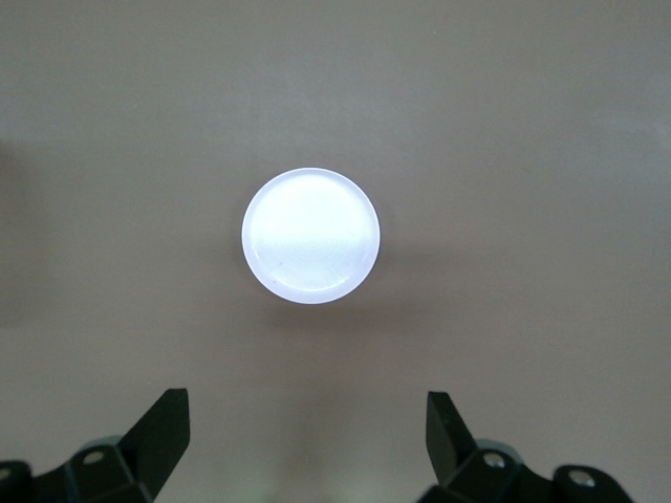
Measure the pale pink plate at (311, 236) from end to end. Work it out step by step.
Real size ≈ 18.7 cm
Opposite edges: (241, 236), (380, 236)
Size in the image = 380 - 241 = 139 px
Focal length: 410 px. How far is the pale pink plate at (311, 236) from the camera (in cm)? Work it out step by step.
Distance from the camera = focal length · real size / size in the image = 410 · 18.7 / 139 = 55.2 cm
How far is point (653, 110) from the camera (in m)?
0.549
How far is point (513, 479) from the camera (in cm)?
9.8
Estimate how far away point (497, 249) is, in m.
0.578
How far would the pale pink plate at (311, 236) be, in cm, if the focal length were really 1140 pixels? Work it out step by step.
Distance from the camera = focal length · real size / size in the image = 1140 · 18.7 / 139 = 153.4 cm
